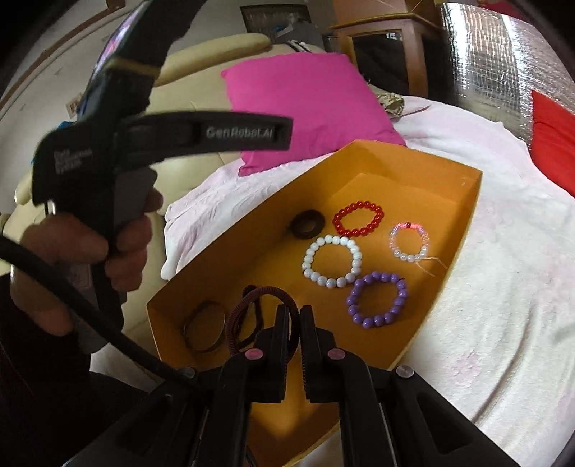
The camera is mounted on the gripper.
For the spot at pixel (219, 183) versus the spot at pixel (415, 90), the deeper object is the spot at pixel (415, 90).
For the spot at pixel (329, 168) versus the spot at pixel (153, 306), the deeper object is the spot at pixel (329, 168).
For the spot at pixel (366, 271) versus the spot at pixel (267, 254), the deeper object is the spot at pixel (267, 254).
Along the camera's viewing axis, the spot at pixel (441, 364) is 124mm out.
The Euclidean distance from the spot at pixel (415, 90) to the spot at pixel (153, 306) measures 1023mm.
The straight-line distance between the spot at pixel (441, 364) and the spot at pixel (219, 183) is 508mm.
